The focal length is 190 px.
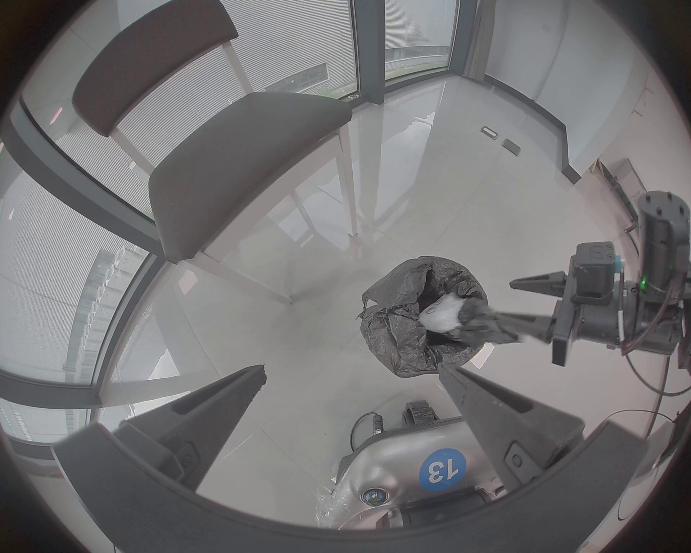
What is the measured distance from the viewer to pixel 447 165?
2.415ft

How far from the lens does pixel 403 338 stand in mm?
308

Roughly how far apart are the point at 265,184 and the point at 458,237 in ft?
2.18

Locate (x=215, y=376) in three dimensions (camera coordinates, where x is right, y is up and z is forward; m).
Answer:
(-0.480, -0.368, 0.555)

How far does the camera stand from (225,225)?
24.8 cm

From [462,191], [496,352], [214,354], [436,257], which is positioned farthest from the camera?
[462,191]

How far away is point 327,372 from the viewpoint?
0.54 meters

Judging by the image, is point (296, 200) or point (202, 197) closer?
point (202, 197)

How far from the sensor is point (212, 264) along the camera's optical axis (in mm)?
266

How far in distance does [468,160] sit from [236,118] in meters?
1.02

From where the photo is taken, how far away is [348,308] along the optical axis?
0.59 meters

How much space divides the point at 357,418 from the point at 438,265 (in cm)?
49.8

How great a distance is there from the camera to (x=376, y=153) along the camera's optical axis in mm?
789

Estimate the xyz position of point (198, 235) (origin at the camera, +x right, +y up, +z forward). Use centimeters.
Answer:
(-18.8, 5.4, 19.9)

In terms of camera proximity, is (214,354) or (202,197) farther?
(214,354)

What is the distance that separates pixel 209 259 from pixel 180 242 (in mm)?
70

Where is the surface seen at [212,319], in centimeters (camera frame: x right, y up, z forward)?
(-50.8, -16.5, 61.8)

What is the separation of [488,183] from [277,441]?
4.509 ft

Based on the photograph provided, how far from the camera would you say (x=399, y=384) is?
19.98 inches

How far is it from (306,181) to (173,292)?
80.1 cm

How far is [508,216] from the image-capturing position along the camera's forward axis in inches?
24.91

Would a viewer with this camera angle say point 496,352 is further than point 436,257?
Yes

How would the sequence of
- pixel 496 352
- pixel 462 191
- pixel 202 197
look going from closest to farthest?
pixel 202 197 → pixel 496 352 → pixel 462 191
